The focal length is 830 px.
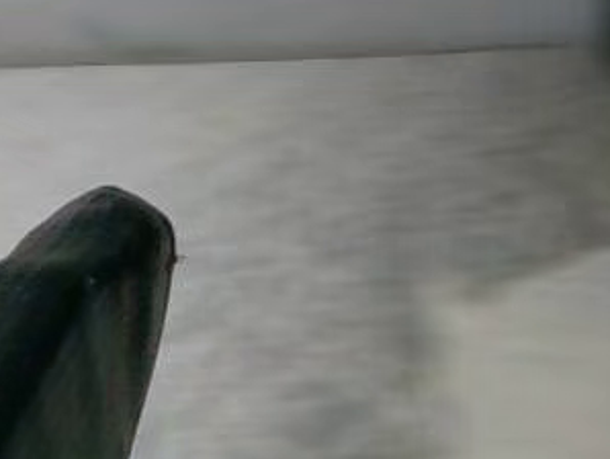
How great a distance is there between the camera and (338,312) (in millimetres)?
798

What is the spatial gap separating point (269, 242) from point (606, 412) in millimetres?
503

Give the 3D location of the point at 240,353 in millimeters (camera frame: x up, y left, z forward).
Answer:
(-110, 57, 759)

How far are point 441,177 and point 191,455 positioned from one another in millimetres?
471

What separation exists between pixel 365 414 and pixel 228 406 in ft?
0.376

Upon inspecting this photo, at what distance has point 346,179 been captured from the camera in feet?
3.274

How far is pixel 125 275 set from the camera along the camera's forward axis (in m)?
0.086

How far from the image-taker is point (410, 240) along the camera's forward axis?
882 millimetres

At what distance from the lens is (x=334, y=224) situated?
0.919m

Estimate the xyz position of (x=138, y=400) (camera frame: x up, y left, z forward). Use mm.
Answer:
(-19, 18, 95)

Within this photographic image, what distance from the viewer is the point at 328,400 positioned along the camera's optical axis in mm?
701

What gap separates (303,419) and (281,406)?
0.083 feet

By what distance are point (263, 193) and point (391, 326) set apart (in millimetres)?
280

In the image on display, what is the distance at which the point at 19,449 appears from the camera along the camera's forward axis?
2.56 inches

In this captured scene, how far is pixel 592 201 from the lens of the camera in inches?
35.92

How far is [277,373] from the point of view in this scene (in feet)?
2.411

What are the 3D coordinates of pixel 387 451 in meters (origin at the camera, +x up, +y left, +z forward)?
(-0.171, -0.065, 0.650)
